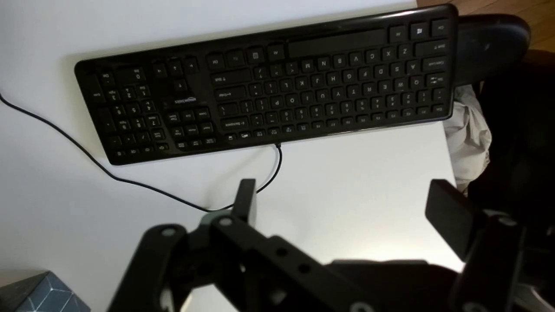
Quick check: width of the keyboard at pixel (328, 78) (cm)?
~13.5cm
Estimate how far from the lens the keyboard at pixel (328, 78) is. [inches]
~14.9in
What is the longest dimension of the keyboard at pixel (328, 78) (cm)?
~44.7cm
